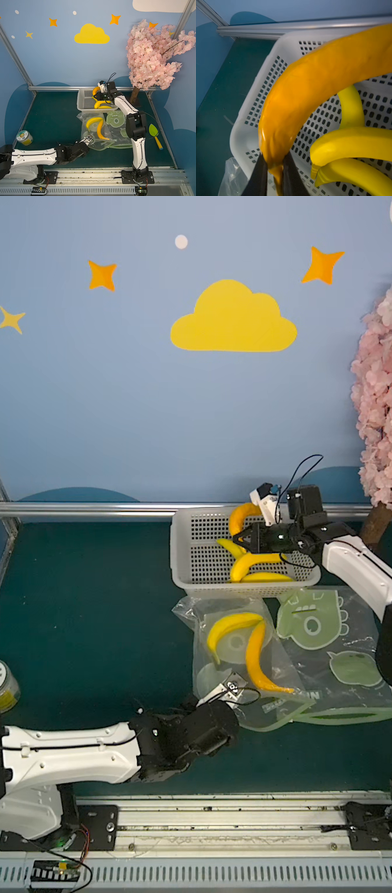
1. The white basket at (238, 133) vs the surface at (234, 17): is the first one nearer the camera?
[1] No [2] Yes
[2]
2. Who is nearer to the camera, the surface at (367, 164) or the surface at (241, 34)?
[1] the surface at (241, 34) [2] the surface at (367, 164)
[2]
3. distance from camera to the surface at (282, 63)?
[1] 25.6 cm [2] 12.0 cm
[1]
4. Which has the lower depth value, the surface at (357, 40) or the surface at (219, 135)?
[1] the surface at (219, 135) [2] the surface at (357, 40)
[2]
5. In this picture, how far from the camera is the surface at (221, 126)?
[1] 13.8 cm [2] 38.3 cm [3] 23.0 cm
[2]
